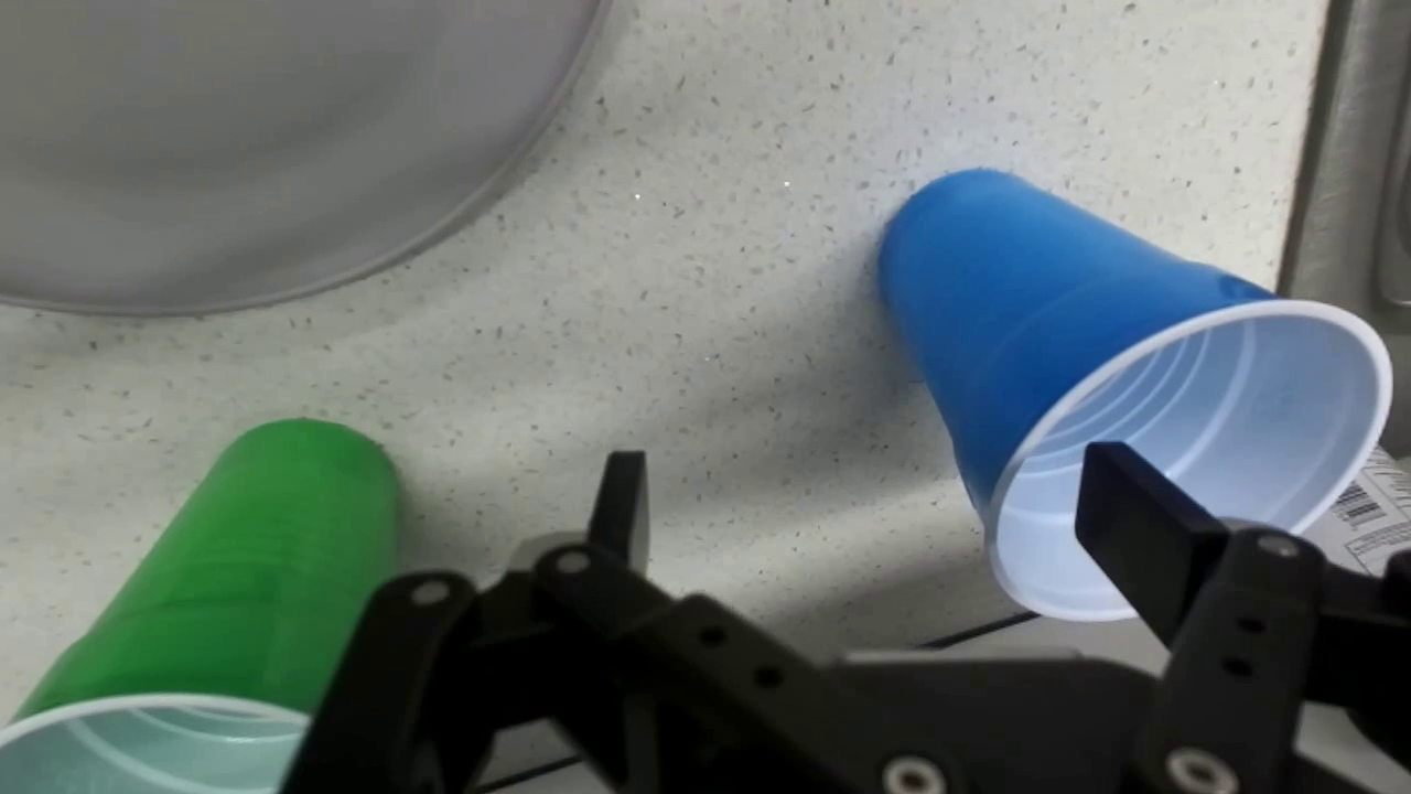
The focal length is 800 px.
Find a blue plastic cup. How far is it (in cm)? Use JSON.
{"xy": [1089, 340], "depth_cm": 16.2}
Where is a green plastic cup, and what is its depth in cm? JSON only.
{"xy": [217, 668], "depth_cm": 17.1}
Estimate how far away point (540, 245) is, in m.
0.25
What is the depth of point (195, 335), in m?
0.24
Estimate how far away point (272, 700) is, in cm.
16.9
